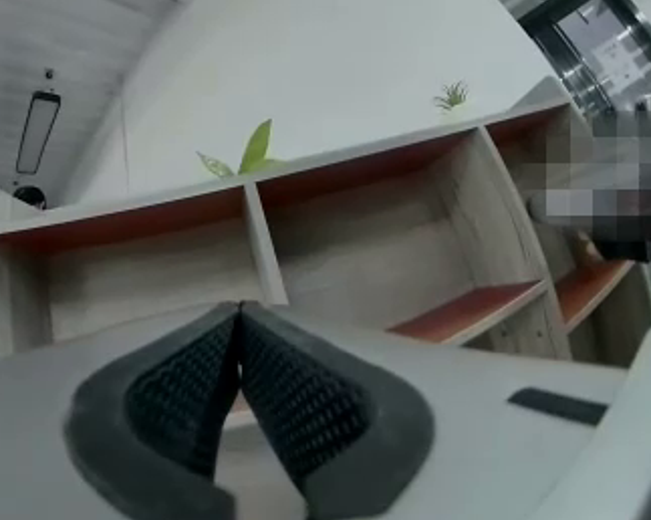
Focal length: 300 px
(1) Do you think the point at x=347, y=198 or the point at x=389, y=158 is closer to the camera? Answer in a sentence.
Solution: The point at x=389, y=158 is closer to the camera.
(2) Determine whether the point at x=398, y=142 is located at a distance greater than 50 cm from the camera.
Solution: No
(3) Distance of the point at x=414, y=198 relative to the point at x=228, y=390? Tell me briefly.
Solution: 42.4 cm
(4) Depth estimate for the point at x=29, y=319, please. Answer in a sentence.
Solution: The depth is 26.8 cm.
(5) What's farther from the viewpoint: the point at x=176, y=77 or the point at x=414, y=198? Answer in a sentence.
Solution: The point at x=176, y=77 lies farther out.
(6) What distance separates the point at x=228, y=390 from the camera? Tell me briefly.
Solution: Close to 11.0 cm.
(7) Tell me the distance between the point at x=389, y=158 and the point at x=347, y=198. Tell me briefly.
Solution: About 10.1 cm.
